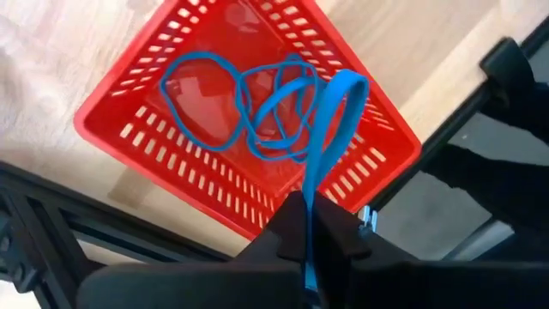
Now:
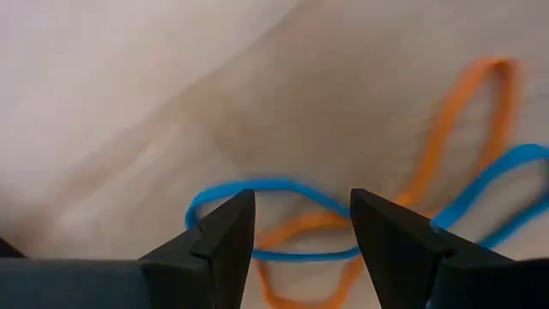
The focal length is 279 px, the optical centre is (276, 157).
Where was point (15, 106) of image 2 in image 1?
out of view
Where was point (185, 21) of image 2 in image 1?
out of view
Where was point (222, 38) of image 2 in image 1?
out of view
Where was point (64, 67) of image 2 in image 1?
out of view
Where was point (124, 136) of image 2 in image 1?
out of view
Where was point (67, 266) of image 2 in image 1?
on the gripper
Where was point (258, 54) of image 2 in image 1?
out of view
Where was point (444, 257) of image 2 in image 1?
on the gripper
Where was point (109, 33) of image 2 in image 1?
out of view
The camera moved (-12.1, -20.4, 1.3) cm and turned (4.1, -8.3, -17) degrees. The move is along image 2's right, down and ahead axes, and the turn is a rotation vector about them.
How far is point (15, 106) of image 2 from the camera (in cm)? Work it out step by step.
In image 1: out of view, so can't triangulate
Depth by eye ≈ 10.5 cm
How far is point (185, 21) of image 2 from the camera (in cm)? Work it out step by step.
In image 1: out of view, so can't triangulate
Depth by eye ≈ 9.0 cm
